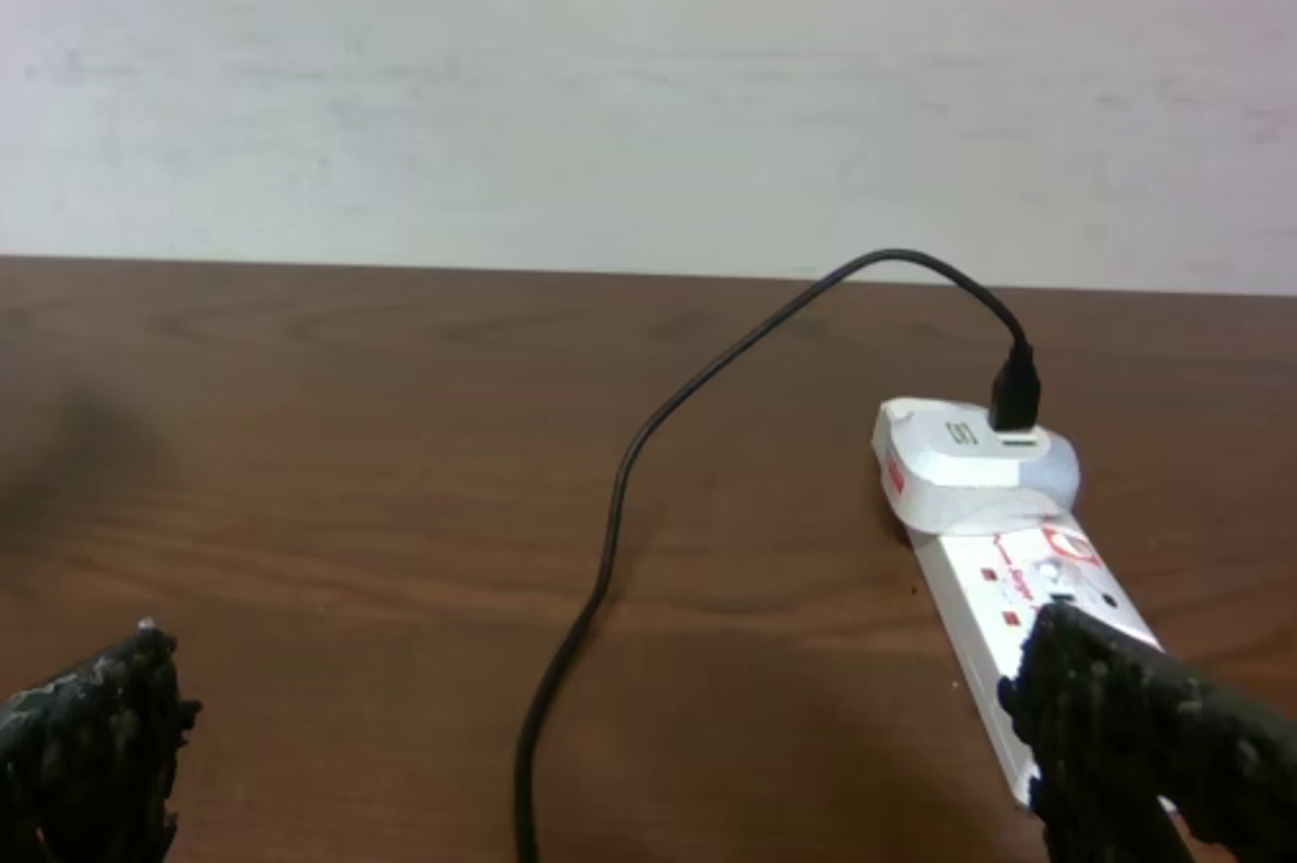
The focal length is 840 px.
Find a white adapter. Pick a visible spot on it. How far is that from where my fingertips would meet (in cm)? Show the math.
Where the fingertips would meet: pixel (576, 703), depth ≈ 9.5 cm
White adapter: pixel (982, 481), depth ≈ 31.6 cm
Forward = object depth - fingertip depth = 31.6 - 9.5 = 22.1 cm
Right of the fingertips ≈ 15.4 cm
Down from the fingertips ≈ -0.3 cm
Straight-line distance = √(forward² + right² + down²) = √(22.1² + 15.4² + (-0.3)²) = 26.9 cm
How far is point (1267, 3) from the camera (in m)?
0.48
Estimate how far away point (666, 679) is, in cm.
29.8
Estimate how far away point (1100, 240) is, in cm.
54.8
